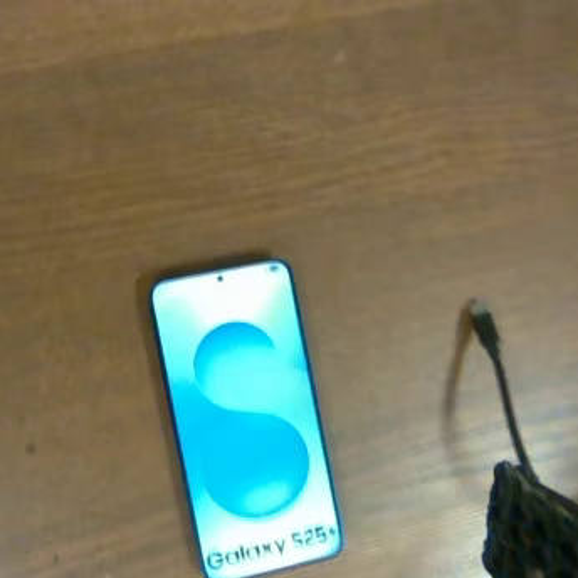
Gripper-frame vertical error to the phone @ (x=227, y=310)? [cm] down: 5.5 cm
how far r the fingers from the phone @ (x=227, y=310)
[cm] 19.0 cm
